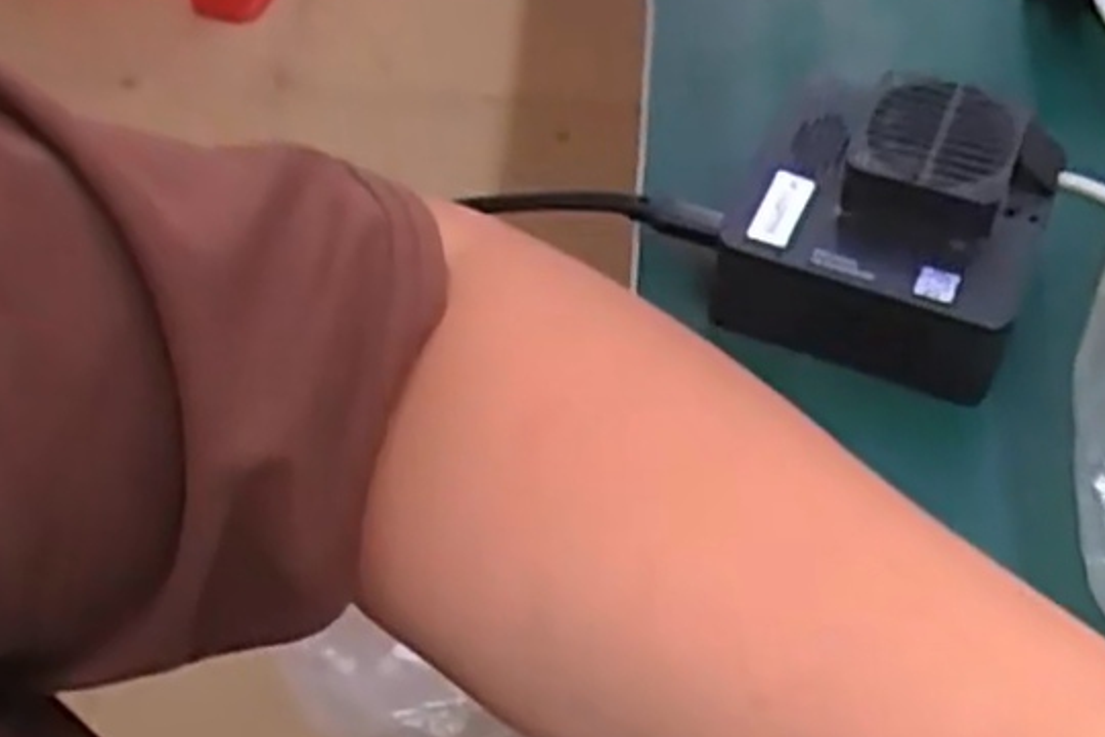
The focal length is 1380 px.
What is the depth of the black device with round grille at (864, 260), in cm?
36.7
